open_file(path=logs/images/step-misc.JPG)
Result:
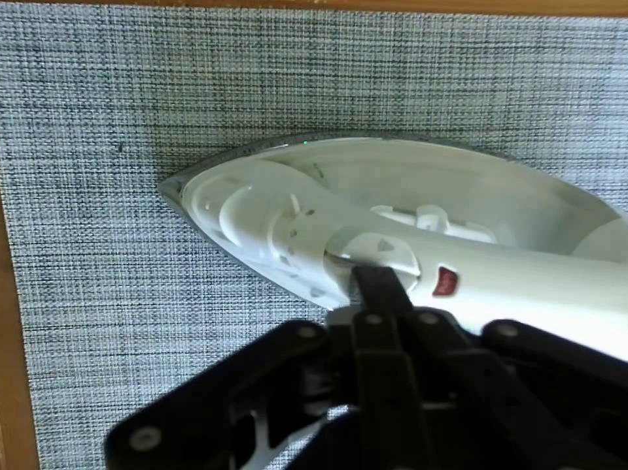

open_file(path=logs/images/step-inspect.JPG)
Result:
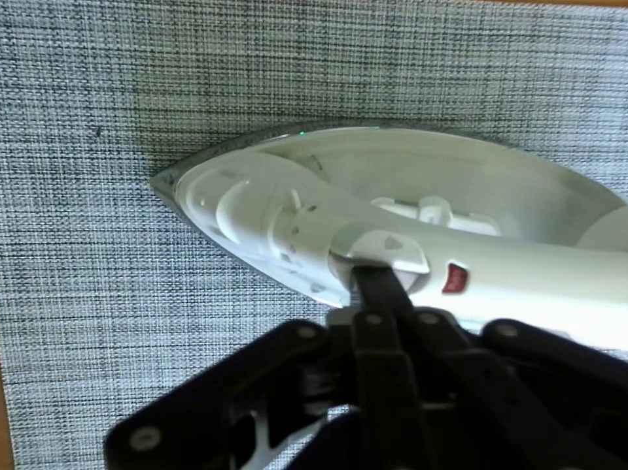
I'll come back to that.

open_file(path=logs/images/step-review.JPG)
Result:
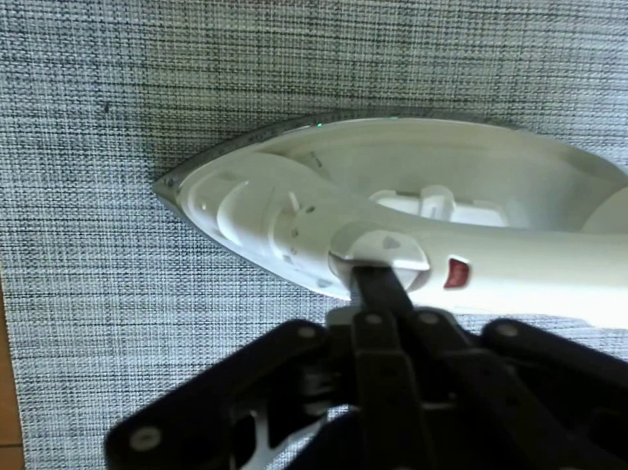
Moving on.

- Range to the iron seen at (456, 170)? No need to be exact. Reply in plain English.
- The range from the camera to the iron seen at (456, 170) is 25cm.
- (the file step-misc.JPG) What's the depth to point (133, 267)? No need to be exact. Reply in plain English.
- The camera's distance to point (133, 267) comes out to 28cm.
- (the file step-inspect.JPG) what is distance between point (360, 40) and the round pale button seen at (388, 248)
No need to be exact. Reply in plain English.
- The 3D distance between point (360, 40) and the round pale button seen at (388, 248) comes to 15cm.
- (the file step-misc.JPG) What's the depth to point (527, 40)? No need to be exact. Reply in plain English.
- The distance from the camera to point (527, 40) is 29cm.
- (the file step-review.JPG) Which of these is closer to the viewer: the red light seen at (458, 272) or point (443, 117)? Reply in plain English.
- Between the red light seen at (458, 272) and point (443, 117), the lens is nearest to the red light seen at (458, 272).
